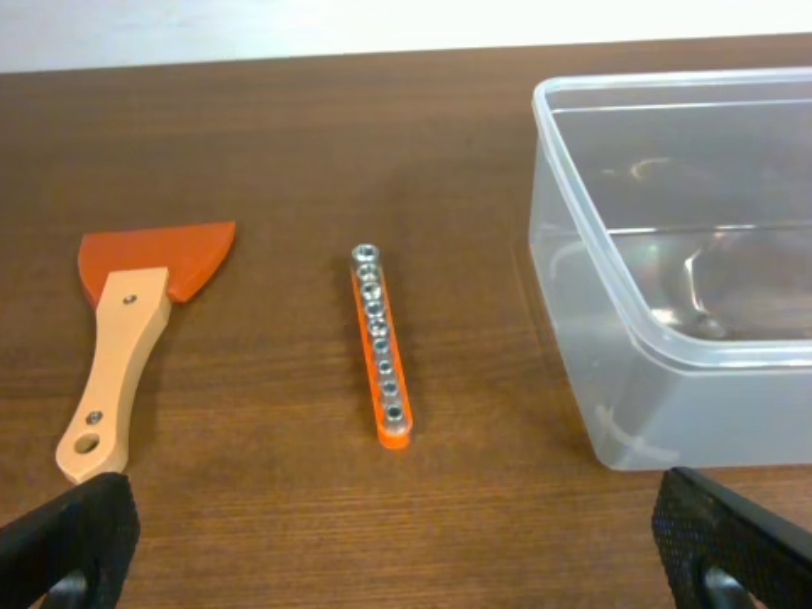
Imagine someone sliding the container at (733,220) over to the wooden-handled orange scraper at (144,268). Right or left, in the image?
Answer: left
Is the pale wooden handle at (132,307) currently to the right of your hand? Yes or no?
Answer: no
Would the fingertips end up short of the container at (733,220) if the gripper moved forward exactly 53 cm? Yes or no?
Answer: no
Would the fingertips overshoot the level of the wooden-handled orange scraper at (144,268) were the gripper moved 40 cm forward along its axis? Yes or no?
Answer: yes
